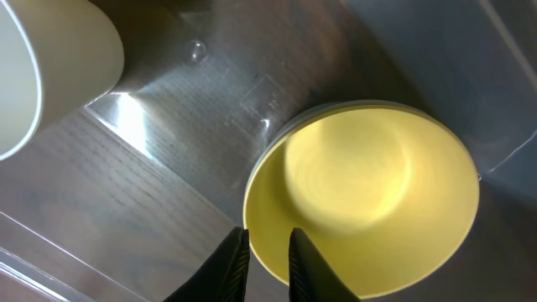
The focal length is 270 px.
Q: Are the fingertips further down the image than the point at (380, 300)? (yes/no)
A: No.
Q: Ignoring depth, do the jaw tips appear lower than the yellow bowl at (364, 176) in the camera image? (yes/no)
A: Yes.
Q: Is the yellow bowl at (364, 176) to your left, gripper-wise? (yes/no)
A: No
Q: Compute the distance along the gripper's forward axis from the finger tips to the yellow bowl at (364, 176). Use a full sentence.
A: The axial distance from the jaws to the yellow bowl at (364, 176) is 0.095 metres.
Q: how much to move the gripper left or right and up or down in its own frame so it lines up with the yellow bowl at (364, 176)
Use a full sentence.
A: To line the gripper up with the yellow bowl at (364, 176) in its own frame, it should move 0.069 metres right and 0.025 metres down.
